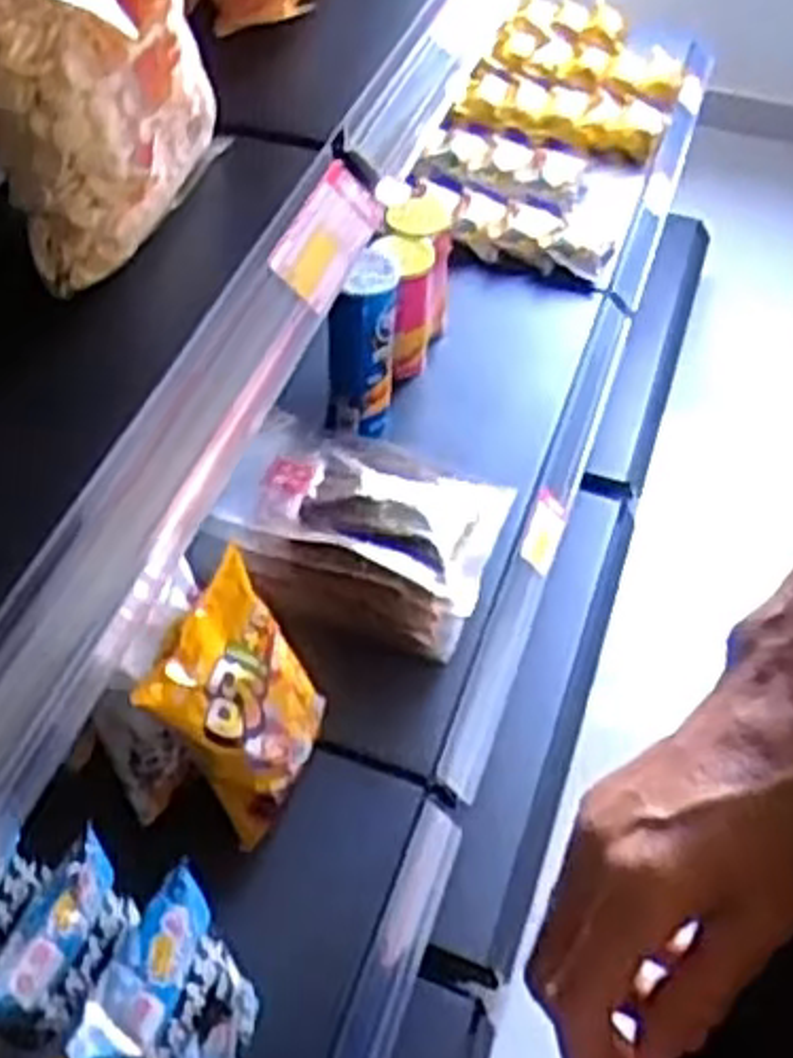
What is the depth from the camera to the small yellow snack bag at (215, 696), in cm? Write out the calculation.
Opposite edges: (229, 545), (250, 849)
Real size across the view ≈ 24.1 cm
Apparent size = √((250 - 229)² + (849 - 545)²) = 305 px
Focal length ≈ 1240 px
Depth = focal length · real size / apparent size = 1240 · 24.1 / 305 = 98.0 cm
